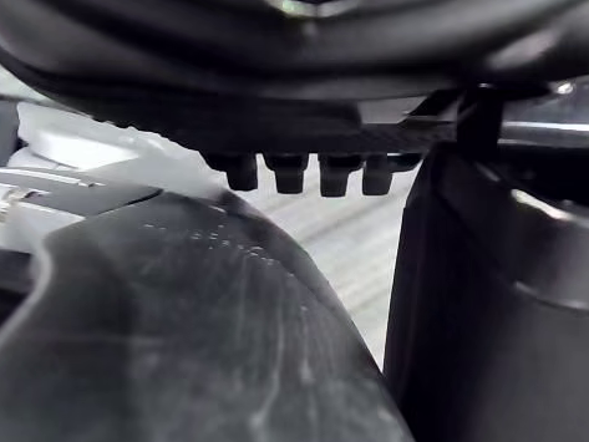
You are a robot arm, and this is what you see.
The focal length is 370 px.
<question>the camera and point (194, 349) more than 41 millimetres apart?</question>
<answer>yep</answer>
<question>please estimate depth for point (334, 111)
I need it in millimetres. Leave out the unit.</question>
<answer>61</answer>
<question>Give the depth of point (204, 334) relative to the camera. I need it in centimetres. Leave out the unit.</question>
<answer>6.5</answer>
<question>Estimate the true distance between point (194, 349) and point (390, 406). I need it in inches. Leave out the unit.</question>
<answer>1.4</answer>
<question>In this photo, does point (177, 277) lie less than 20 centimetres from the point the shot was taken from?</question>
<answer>yep</answer>
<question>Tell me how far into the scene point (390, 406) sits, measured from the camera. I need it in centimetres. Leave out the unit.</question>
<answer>6.4</answer>
